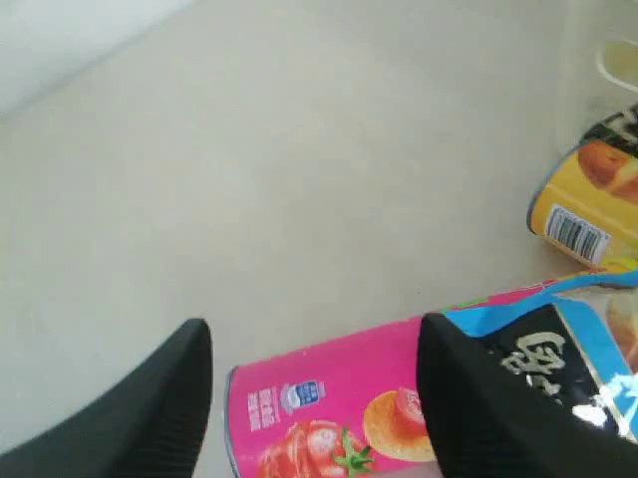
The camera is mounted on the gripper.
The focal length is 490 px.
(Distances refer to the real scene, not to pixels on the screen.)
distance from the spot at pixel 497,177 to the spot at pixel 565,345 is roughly 21.1 cm
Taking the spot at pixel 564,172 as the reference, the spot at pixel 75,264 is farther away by 15.0 cm.
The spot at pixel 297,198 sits 40.7 cm from the camera.
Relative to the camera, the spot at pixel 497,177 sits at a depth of 36.7 cm.
